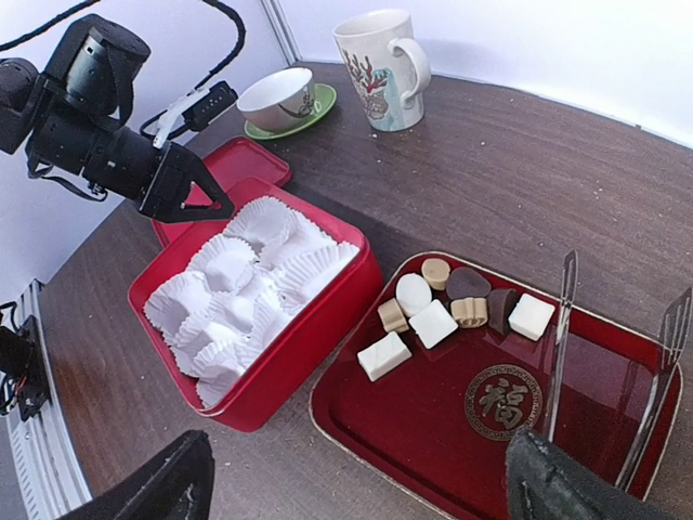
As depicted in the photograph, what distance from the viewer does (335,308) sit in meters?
0.269

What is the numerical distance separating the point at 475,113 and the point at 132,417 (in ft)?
1.732

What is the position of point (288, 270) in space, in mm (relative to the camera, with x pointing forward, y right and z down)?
(322, -56, 11)

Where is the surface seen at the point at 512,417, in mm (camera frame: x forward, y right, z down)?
(217, 109, 108)

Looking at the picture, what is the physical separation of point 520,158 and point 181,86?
24.49 inches

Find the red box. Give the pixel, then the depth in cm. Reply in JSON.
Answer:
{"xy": [315, 335], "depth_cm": 26.6}

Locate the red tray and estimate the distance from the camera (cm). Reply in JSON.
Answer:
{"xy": [433, 455], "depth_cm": 21.9}

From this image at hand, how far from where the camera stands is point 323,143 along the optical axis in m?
0.474

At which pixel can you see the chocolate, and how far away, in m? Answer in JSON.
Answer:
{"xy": [433, 324], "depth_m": 0.259}

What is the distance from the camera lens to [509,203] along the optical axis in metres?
0.330

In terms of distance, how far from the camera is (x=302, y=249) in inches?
13.13

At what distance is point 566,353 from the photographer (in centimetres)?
23.0

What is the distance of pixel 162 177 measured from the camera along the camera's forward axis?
27.4cm

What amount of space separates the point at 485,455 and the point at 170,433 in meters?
0.265

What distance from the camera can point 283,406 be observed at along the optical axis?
0.273 meters

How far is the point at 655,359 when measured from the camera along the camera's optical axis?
0.195 metres

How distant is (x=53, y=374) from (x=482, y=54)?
2.485 ft

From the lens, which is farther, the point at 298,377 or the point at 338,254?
the point at 338,254

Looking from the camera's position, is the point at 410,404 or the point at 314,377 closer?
the point at 410,404

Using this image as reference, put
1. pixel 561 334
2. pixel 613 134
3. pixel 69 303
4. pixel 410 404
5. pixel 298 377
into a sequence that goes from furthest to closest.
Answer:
pixel 69 303 → pixel 613 134 → pixel 298 377 → pixel 410 404 → pixel 561 334
